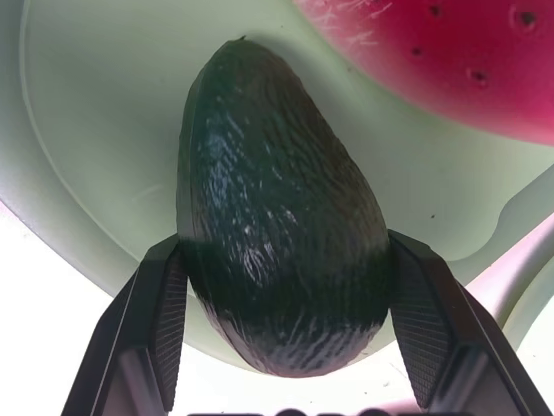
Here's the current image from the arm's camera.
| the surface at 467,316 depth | 8.1 cm |
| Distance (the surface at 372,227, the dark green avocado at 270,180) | 2.9 cm |
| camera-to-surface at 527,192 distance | 16.0 cm |
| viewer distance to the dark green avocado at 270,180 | 8.7 cm |
